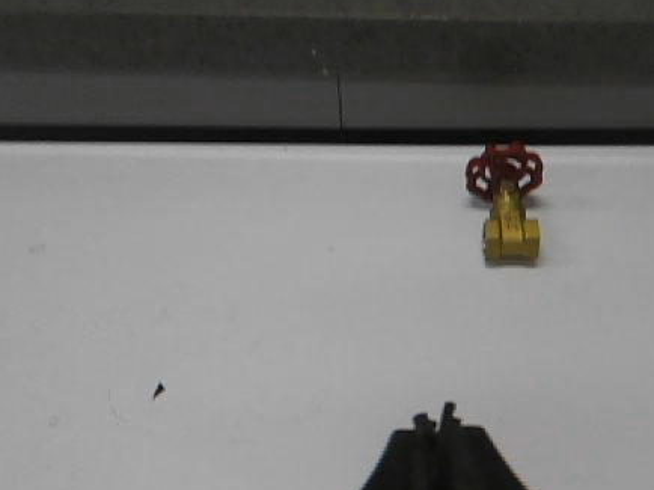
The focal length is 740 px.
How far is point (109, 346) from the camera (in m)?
0.415
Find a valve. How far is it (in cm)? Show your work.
Pixel: (504, 174)
Edges: (504, 145), (504, 260)
Apparent span = 260 − 145 = 115 px
Real span ≈ 7.5 cm
Distance from the camera = focal length × real span ÷ apparent span = 740 × 7.5 ÷ 115 = 48.3 cm
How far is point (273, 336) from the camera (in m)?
0.422
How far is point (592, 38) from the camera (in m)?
0.498
